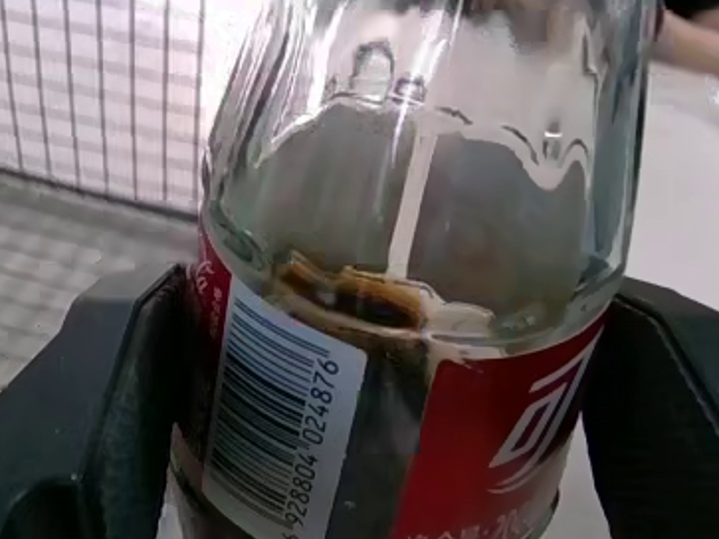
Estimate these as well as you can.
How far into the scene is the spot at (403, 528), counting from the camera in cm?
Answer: 7.7
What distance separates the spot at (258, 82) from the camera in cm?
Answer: 7.6
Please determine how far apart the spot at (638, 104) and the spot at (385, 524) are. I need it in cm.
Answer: 4.8
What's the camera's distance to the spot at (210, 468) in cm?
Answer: 8.3
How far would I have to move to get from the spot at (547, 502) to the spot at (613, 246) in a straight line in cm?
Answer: 2.9
